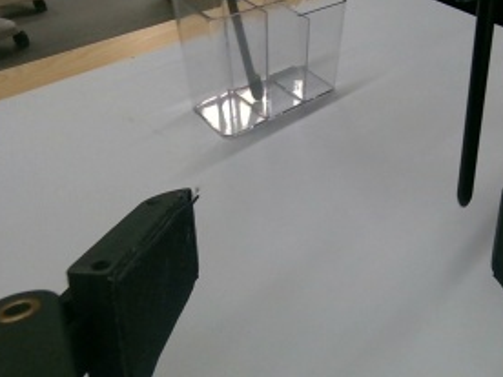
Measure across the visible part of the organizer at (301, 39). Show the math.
True span ≈ 13.3 cm
Opposite edges: (184, 65), (339, 35)
Apparent span = √((339 − 184)² + (65 − 35)²) = 158 px
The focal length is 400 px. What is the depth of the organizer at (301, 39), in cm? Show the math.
Distance from the camera = focal length × true span / apparent span = 400 × 13.3 / 158 = 33.7 cm
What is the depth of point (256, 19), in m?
0.274
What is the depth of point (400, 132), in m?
0.345
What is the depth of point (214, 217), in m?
0.272
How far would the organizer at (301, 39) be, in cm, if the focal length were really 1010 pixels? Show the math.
Distance from the camera = focal length × true span / apparent span = 1010 × 13.3 / 158 = 85.0 cm
